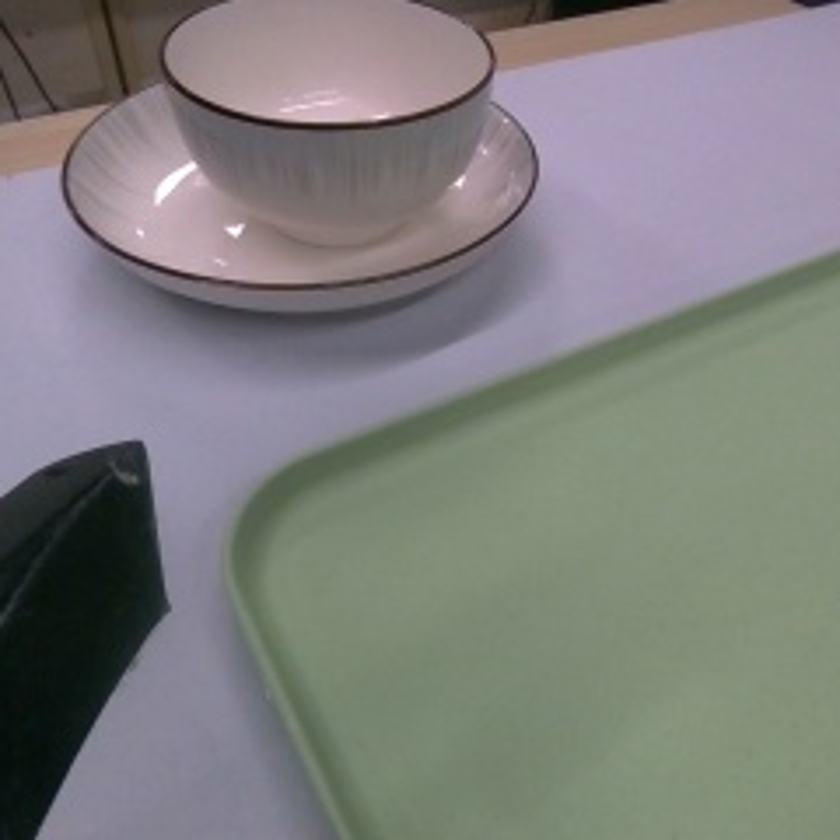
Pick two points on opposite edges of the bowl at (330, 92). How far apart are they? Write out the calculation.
Actual size ≈ 9.9 cm
Edge pixels: (180, 122), (484, 122)
Size in the image = 484 - 180 = 304 px
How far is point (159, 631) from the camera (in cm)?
18.5
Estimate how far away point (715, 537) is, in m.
0.210
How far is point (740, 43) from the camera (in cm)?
47.9
